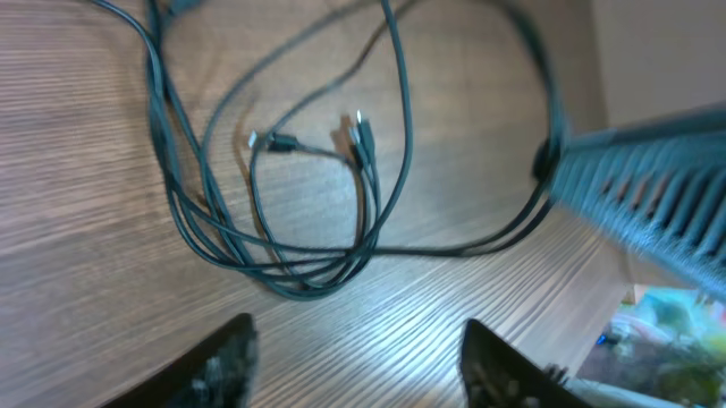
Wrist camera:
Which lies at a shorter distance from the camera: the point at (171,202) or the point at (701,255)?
point at (701,255)
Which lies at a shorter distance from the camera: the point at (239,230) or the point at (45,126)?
point at (45,126)
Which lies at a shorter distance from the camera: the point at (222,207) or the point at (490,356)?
point at (490,356)
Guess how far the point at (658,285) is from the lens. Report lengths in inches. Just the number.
28.8
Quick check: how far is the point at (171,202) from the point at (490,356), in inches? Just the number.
7.5
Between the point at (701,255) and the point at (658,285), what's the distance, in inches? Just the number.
31.5
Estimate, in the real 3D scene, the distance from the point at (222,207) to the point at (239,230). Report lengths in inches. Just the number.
0.7
